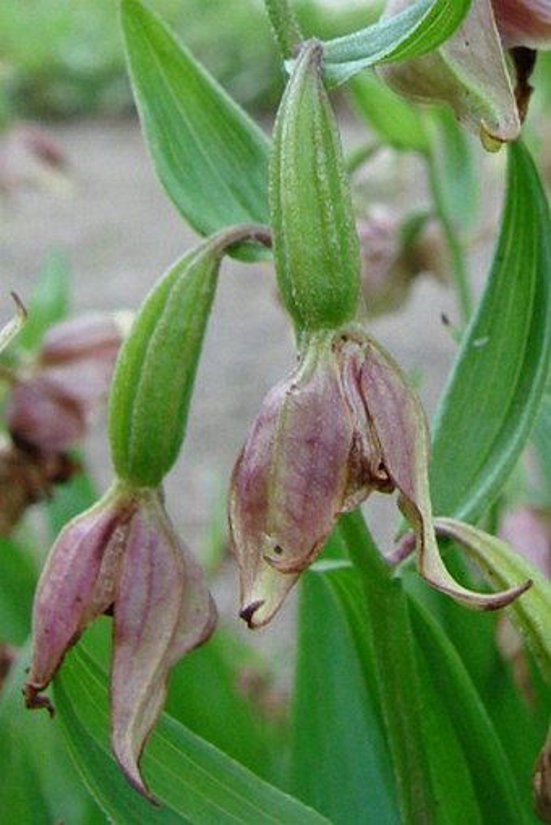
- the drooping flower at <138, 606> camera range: 20.4 cm
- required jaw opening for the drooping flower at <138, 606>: 1.4 cm
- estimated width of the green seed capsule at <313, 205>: 0.6 cm
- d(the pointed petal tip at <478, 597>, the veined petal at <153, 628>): 3.5 cm
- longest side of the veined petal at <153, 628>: 2.2 cm
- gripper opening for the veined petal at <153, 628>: 0.7 cm
